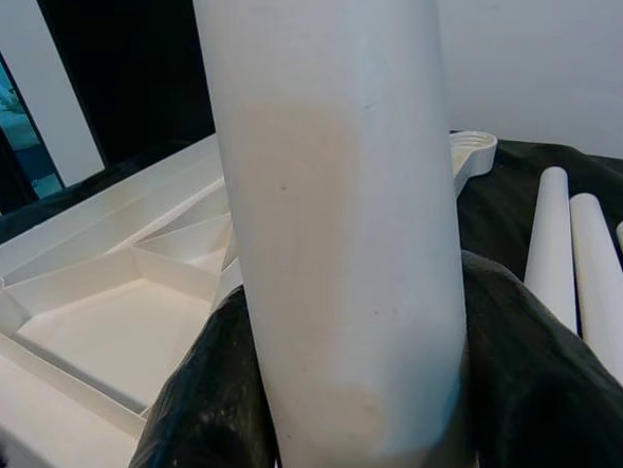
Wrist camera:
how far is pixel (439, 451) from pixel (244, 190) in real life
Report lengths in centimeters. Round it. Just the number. 5
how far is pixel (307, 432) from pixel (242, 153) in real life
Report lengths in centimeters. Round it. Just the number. 4
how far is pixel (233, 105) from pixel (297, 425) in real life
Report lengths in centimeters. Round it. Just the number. 5
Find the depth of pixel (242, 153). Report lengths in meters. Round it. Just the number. 0.06
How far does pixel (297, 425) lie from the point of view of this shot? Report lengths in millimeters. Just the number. 64
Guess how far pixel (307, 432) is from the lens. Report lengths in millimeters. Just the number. 63
